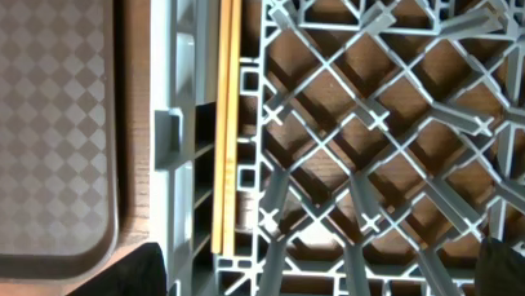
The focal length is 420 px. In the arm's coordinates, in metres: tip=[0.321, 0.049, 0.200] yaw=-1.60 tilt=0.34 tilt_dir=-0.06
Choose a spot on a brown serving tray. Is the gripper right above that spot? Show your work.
Brown serving tray: at (14, 148)
Going straight down, the gripper lands at: (316, 148)
Gap right in the picture ≈ -0.221 m
Gap up in the picture ≈ -0.004 m
Picture right, in the arm's axes = (cos(yaw), sin(yaw)) = (cos(-1.60), sin(-1.60)) = (-0.029, -1.000)
Picture up, in the arm's axes = (-sin(yaw), cos(yaw)) = (1.000, -0.029)
Move = gap right × picture right + gap up × picture up = -0.221 × (-0.029, -1.000) + (-0.004) × (1.000, -0.029) = (0.002, 0.221) m
Goal = tip + move = (0.321, 0.049) + (0.002, 0.221) = (0.323, 0.270) m
Length of the move = √(0.002² + 0.221²) = 0.221 m
Lined up (within 0.02 m)? 0.221 ≥ 0.02, so no
